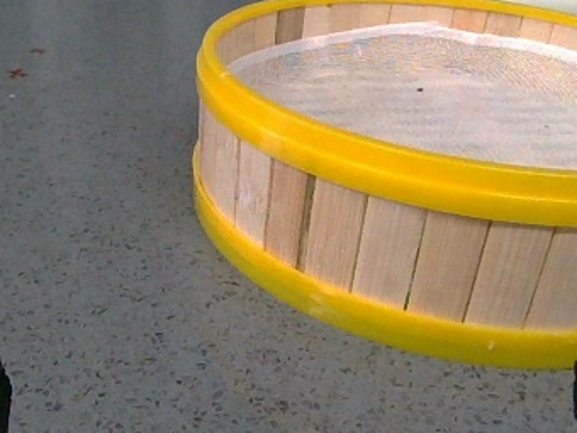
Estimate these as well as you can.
Measure pixel (x=302, y=377) to pixel (x=470, y=394), straight line. Measure in meters.
0.050
Is pixel (x=134, y=112) more in the foreground than pixel (x=302, y=377)?
No.
From the camera's point of view, which is nearer: pixel (x=17, y=219) or pixel (x=17, y=354)?
pixel (x=17, y=354)
Quick one: depth of pixel (x=470, y=394) (meters)?
0.207
